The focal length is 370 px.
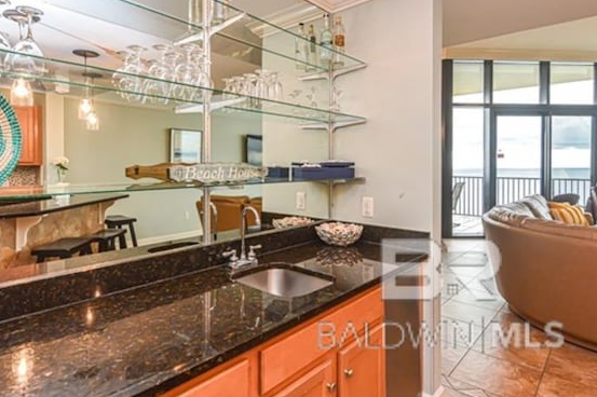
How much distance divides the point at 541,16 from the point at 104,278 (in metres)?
3.35

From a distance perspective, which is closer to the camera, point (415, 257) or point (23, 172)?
point (23, 172)

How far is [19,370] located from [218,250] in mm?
919

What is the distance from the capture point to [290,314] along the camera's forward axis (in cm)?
120

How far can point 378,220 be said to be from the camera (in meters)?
2.21

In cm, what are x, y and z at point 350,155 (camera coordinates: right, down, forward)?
(33, -27, 233)

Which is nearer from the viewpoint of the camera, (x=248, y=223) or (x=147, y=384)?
(x=147, y=384)

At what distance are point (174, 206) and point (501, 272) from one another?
2861mm

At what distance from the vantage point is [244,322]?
1.15 metres

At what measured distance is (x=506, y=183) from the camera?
653 centimetres

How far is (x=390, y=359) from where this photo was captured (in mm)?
1710

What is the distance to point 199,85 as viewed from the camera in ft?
5.40

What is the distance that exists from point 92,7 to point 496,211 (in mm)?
3498

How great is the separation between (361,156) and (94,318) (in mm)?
1629

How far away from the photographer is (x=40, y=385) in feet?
2.71

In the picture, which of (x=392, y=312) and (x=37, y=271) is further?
(x=392, y=312)

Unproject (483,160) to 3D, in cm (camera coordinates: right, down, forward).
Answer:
(324, -67, 633)

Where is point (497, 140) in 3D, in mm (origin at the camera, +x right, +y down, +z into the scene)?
(3471, -1009, 6284)

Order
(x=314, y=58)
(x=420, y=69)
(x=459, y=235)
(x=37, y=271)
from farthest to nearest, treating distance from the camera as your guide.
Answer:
(x=459, y=235) > (x=314, y=58) > (x=420, y=69) > (x=37, y=271)

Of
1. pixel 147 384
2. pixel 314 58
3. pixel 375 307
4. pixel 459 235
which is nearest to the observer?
pixel 147 384

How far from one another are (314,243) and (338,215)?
0.30 metres

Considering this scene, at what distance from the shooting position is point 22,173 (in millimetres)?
1312

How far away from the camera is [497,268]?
3.33 meters
